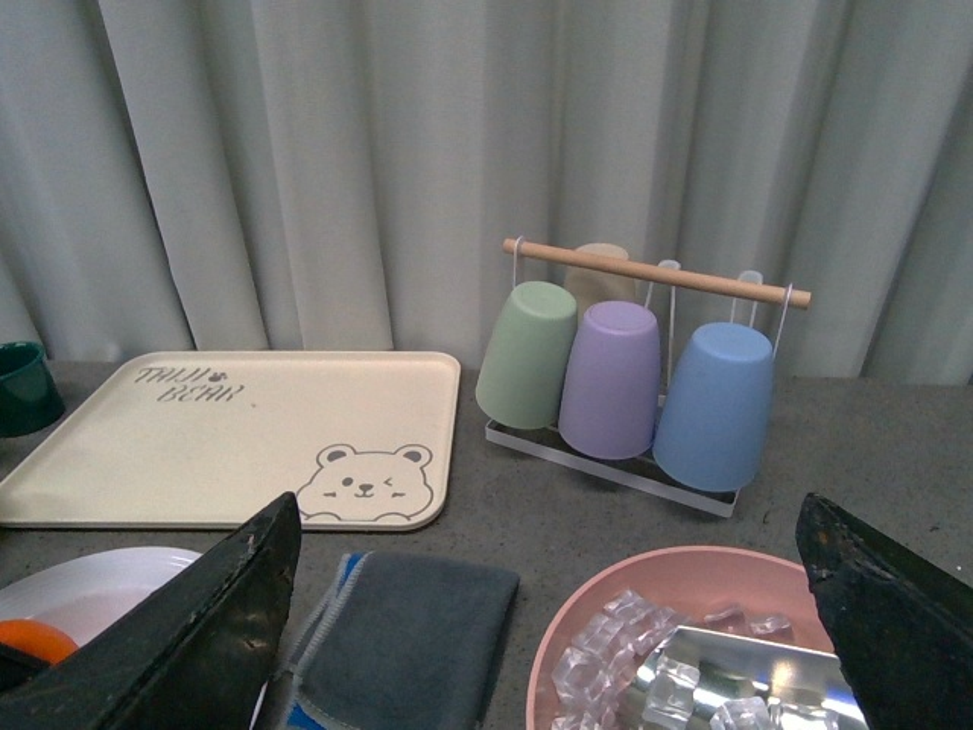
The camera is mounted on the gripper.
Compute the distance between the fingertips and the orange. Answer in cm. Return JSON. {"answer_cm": 37.1}
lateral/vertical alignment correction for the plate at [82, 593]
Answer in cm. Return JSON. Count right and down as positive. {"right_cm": -28.0, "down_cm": 26.1}
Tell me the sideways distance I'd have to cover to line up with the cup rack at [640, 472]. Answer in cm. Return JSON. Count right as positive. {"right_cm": 11.8}
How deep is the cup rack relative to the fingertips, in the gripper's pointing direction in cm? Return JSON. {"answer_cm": 31.8}
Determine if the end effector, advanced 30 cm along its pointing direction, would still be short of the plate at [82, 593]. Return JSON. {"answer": false}
